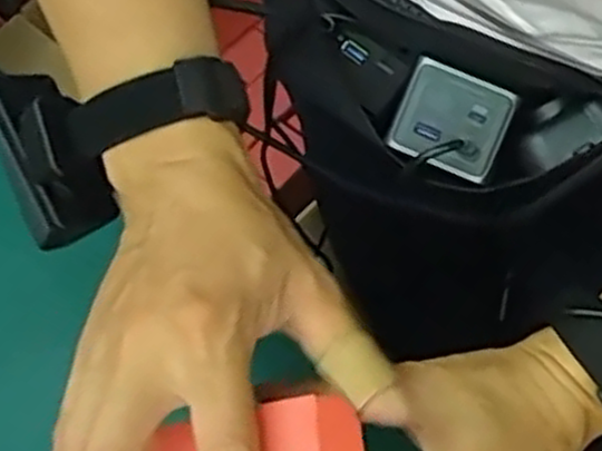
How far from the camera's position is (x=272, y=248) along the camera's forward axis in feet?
1.009

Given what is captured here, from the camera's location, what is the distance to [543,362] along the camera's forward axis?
12.93 inches

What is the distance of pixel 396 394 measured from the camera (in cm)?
29.5

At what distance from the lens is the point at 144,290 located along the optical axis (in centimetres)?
30.2

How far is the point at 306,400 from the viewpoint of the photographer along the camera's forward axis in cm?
29.0

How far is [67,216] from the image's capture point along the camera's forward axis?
350 mm

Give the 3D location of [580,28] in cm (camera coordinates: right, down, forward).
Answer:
(11.6, -8.1, 32.8)

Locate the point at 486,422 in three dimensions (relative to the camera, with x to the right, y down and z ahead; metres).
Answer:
(0.071, 0.073, 0.306)

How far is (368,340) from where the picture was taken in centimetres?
30.3

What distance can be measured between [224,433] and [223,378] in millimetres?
17

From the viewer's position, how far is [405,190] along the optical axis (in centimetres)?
45.9

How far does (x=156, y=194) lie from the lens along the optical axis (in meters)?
0.328

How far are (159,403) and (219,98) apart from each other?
120 millimetres

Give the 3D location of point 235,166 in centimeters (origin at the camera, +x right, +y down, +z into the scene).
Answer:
(-2.3, -2.3, 32.9)
